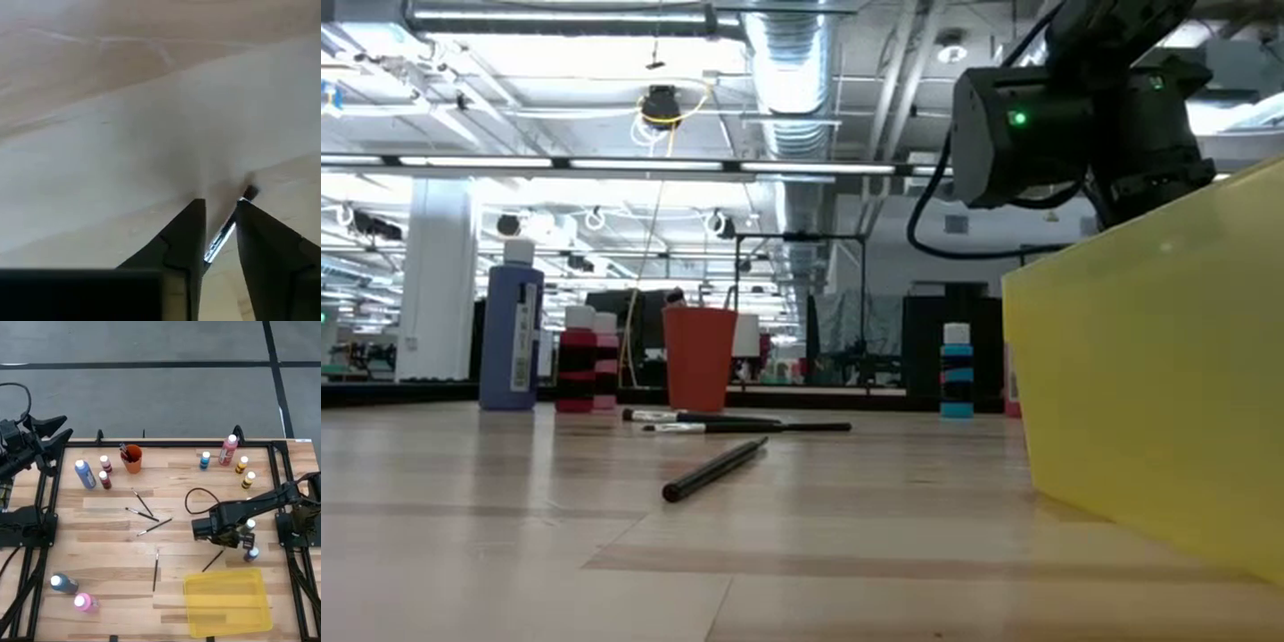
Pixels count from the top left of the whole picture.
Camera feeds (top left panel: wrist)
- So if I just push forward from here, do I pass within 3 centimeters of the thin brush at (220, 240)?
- yes
